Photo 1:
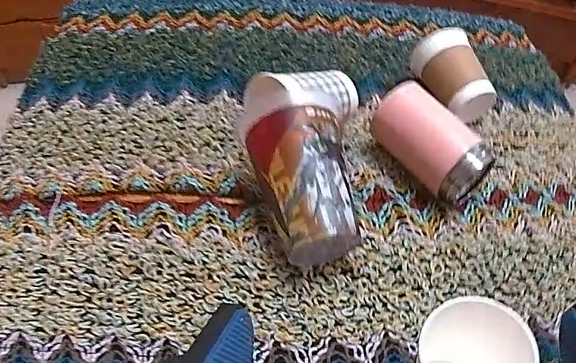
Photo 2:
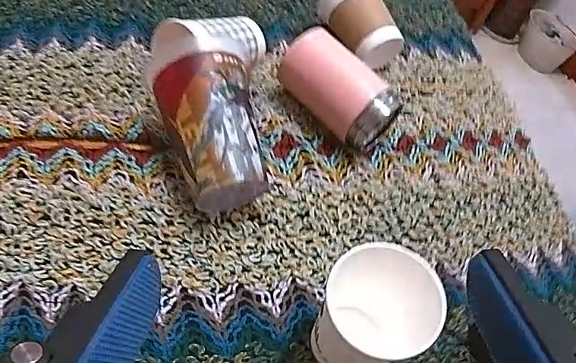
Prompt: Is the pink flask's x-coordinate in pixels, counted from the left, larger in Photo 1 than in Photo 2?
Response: Yes

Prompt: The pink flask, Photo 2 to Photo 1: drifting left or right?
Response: Right

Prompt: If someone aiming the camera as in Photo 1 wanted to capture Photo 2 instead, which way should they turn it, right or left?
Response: Right

